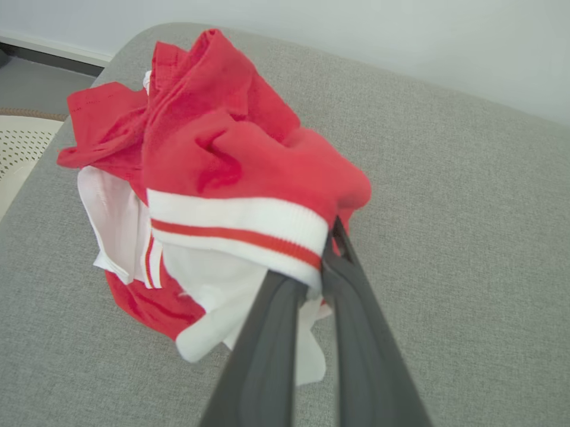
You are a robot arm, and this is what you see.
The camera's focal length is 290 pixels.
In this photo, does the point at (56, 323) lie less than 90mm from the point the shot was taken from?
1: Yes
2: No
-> 2
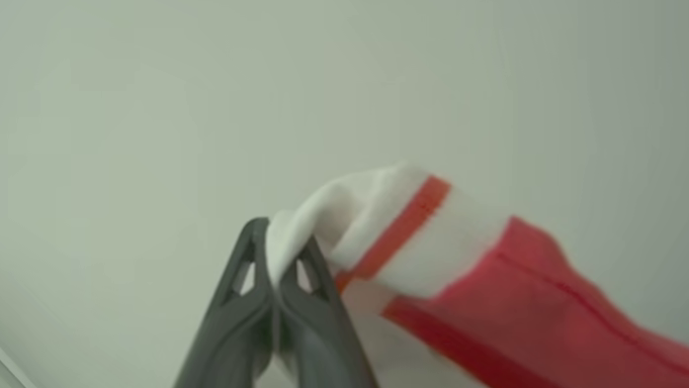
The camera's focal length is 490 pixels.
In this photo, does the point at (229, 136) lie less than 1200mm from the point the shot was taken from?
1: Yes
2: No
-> 1
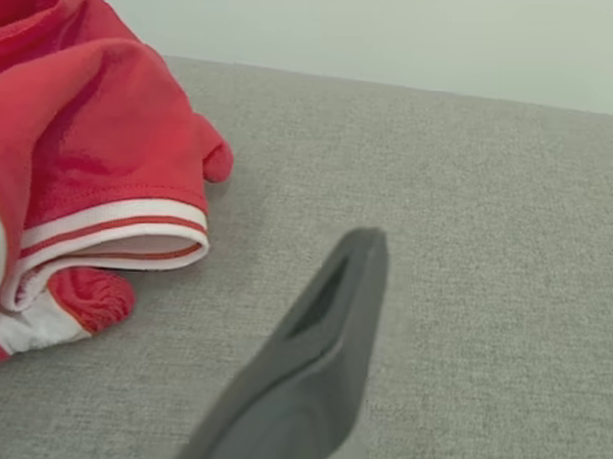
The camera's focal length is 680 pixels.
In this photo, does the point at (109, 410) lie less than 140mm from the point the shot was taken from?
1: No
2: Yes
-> 1
